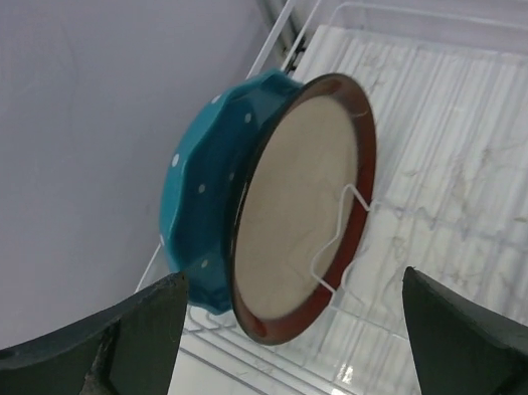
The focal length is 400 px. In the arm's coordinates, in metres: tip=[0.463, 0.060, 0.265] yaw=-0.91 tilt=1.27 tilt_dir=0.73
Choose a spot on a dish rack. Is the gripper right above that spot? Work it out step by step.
Dish rack: at (488, 85)
Spot straight below the gripper: (360, 345)
Gap right in the image ≈ 0.153 m
Gap up in the image ≈ 0.255 m
Image right, in the arm's axes = (cos(yaw), sin(yaw)) = (cos(-0.91), sin(-0.91)) = (0.614, -0.790)
Image up, in the arm's axes = (-sin(yaw), cos(yaw)) = (0.790, 0.614)
Move = gap right × image right + gap up × image up = 0.153 × (0.614, -0.790) + 0.255 × (0.790, 0.614) = (0.295, 0.036) m
New position = tip + move = (0.463, 0.060) + (0.295, 0.036) = (0.758, 0.096) m
Distance to move = √(0.295² + 0.036²) = 0.297 m
Lined up (within 0.02 m)? 0.297 ≥ 0.02, so no
